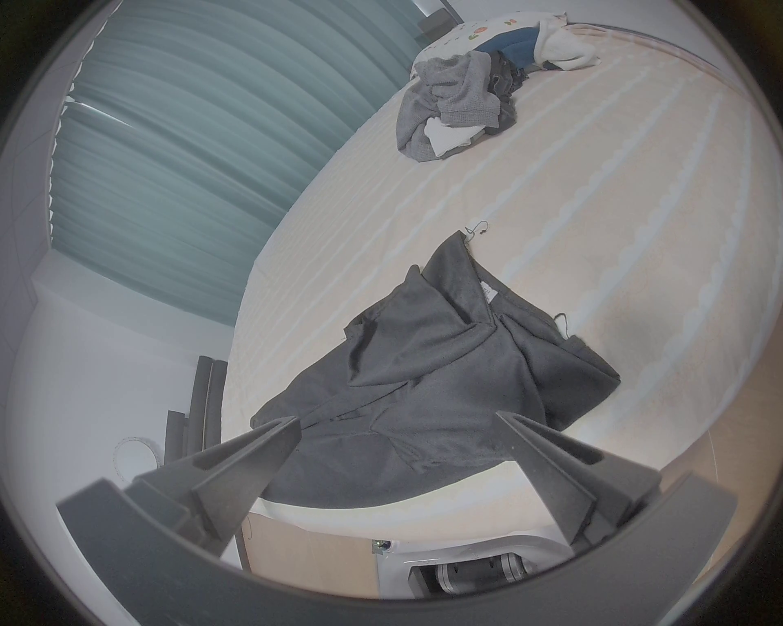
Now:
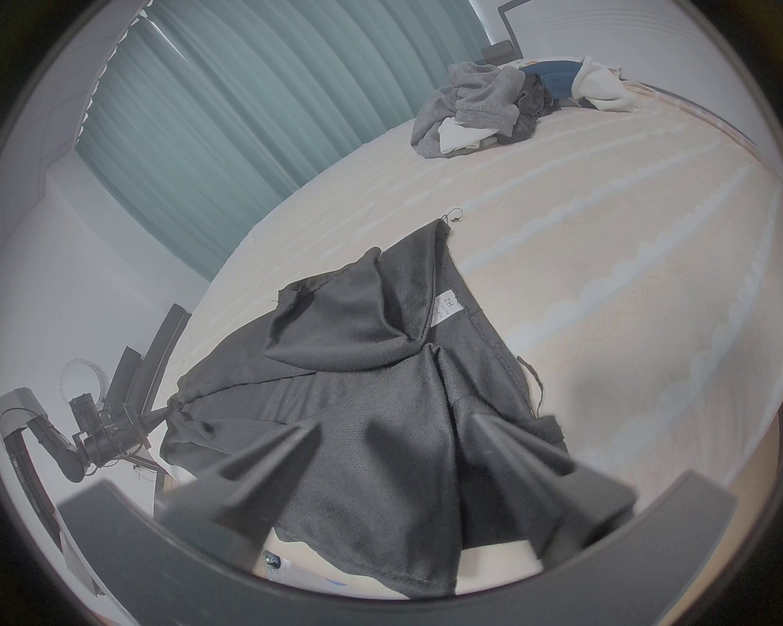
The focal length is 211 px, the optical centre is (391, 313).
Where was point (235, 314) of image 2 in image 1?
[286, 355]
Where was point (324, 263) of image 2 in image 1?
[368, 291]
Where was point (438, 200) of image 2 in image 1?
[456, 210]
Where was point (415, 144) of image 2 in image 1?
[403, 149]
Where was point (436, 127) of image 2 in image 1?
[421, 130]
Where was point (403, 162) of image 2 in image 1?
[396, 169]
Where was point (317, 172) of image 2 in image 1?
[298, 190]
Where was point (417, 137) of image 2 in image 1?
[403, 141]
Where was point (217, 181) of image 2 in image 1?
[204, 229]
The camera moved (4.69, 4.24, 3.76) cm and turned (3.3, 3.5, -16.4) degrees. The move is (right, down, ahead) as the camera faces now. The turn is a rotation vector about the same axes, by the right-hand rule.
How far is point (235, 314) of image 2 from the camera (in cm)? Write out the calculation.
In image 1: (286, 355)
Lens distortion: too large to triangulate
Estimated depth ≈ 38.3 cm
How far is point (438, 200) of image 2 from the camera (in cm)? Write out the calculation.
In image 1: (456, 210)
Lens distortion: too large to triangulate
Estimated depth ≈ 23.1 cm
